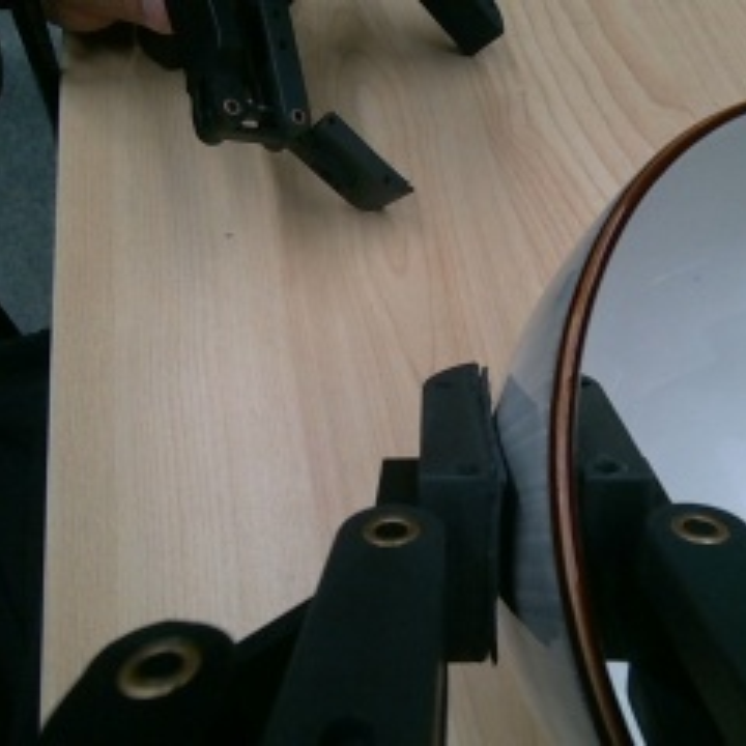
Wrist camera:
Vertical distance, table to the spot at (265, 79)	0.05 meters
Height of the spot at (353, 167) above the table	0.03 meters
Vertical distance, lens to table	0.20 meters
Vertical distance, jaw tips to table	0.10 meters
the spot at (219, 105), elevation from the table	0.06 meters
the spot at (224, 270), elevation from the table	0.00 meters
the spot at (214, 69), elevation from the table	0.06 meters
